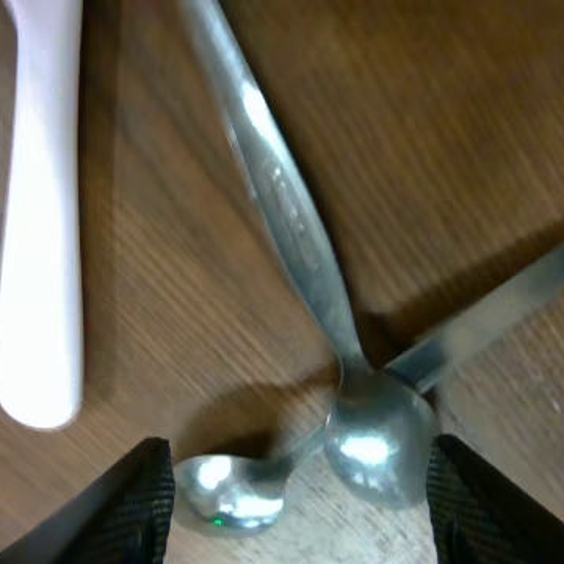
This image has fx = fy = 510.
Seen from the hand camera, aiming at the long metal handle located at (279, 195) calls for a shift up.
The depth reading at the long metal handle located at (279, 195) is 11.1 centimeters.
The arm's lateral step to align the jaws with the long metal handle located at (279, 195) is 0.4 centimeters left.
